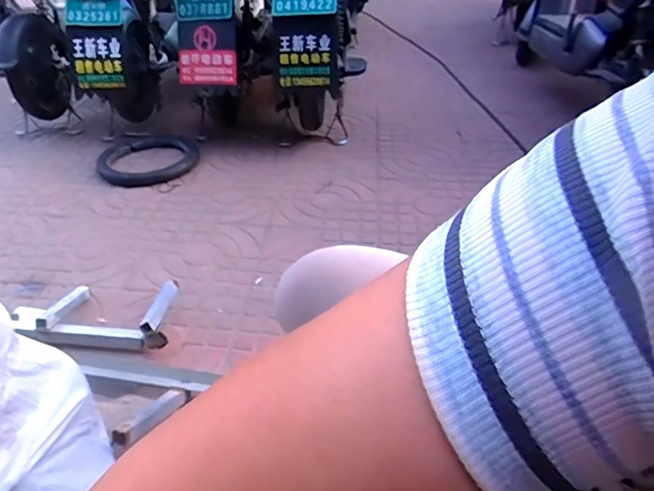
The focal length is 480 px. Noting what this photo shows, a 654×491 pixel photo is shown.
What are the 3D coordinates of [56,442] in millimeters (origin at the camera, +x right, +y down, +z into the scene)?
(-351, 255, 594)

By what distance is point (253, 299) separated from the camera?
3.551 feet

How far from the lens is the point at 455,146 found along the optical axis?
184.7cm

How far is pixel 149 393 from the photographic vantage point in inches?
33.54

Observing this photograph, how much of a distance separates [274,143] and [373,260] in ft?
4.581

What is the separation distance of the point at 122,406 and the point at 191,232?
1.887ft

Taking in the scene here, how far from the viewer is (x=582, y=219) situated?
125 mm

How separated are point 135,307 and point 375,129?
1.211 metres

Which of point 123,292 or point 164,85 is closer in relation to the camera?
point 123,292

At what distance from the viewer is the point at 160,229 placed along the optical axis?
1.303 m

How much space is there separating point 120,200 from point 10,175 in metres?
0.497

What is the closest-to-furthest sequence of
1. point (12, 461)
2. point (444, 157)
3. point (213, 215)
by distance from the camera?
point (12, 461) → point (213, 215) → point (444, 157)

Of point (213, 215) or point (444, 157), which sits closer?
point (213, 215)

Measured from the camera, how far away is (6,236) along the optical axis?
126.9cm

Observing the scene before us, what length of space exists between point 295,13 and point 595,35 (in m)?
1.131

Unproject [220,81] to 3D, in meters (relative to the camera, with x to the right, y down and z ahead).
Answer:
(-0.338, -0.516, 1.487)

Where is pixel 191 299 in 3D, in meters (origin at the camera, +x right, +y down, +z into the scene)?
(-0.310, 0.122, 1.074)

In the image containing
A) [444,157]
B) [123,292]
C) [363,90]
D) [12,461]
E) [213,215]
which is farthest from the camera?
[363,90]

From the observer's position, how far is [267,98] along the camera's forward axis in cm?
173.6

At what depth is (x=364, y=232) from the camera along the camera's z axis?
1317 mm

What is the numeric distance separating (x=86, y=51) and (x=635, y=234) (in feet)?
5.659

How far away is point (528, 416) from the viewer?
122 mm

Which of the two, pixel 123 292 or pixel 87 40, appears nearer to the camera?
pixel 123 292
